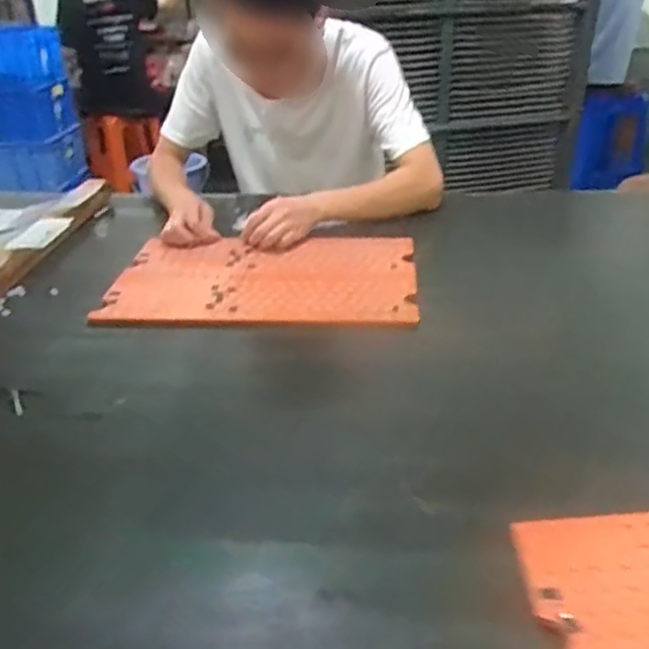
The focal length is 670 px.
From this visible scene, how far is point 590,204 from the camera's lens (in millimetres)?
1416

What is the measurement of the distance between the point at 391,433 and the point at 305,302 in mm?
213

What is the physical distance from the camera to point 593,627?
1.512 ft

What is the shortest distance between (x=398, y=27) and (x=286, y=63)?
1.050 metres

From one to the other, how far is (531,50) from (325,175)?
51.87 inches

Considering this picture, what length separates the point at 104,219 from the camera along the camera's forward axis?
137.1 cm

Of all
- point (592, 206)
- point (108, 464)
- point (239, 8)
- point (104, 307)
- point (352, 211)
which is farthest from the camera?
point (592, 206)

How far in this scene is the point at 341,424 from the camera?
849 millimetres

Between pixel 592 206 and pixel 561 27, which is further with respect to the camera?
pixel 561 27

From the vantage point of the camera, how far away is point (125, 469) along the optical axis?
711 mm

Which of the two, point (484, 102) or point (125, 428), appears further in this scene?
point (484, 102)

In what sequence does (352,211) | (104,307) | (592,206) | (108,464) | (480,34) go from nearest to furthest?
(108,464), (104,307), (352,211), (592,206), (480,34)

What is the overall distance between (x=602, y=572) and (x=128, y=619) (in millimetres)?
354

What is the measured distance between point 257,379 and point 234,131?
812 millimetres

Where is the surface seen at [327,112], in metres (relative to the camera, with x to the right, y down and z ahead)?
(0.006, -0.425, 1.349)

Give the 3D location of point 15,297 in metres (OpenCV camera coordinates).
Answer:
(-0.472, -0.041, 1.028)

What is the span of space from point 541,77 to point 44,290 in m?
2.065

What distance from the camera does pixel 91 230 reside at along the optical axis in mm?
1346

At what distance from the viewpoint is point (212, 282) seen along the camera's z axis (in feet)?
3.265

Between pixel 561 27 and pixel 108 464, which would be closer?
pixel 108 464

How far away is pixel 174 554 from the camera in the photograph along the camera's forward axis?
0.534 meters

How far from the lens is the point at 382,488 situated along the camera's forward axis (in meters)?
0.604

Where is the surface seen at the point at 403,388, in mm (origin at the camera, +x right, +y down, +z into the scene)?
(104, 84, 878)
